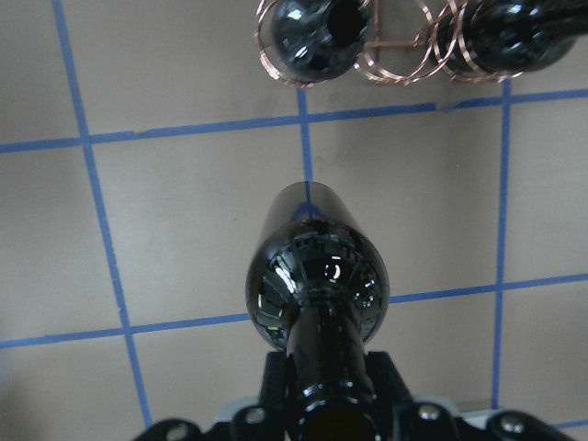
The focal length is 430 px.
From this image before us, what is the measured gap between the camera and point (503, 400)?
1.984 feet

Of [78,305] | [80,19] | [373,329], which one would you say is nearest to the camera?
[373,329]

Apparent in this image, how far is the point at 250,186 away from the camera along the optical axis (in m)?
0.50

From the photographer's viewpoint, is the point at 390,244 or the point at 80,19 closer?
the point at 80,19

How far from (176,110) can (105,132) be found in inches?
3.26

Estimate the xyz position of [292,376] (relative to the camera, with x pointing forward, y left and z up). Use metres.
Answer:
(0.140, 0.001, -0.051)

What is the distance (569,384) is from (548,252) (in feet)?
0.70

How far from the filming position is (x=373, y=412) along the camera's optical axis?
0.12 m

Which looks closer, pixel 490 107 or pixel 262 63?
pixel 262 63

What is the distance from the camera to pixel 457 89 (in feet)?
1.59

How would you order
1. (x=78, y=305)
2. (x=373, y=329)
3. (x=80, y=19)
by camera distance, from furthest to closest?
(x=78, y=305)
(x=80, y=19)
(x=373, y=329)

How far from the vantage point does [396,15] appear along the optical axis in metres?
0.46

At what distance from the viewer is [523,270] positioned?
21.75 inches

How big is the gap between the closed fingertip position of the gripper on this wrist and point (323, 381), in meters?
0.03

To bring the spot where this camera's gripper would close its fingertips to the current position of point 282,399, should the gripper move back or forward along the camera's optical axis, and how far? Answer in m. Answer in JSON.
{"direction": "back", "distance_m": 0.036}

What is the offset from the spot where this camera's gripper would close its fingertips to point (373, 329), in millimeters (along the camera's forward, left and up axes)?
(51, -26, 4)

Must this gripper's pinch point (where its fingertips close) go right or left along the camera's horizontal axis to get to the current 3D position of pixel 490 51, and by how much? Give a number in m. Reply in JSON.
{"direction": "right", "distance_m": 0.146}

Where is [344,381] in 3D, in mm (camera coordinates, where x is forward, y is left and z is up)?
(127, -15, -48)

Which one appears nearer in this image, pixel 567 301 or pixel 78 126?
pixel 78 126

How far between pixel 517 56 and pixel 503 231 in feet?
0.87

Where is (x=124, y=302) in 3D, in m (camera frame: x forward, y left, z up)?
(0.525, 0.210, -0.101)

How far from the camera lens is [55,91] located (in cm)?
45.5

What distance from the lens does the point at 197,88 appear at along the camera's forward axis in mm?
465

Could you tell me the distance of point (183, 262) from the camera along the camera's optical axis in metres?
0.52

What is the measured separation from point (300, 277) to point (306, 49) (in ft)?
0.59

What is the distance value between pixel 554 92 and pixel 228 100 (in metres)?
0.38

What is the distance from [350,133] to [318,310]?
1.140 feet
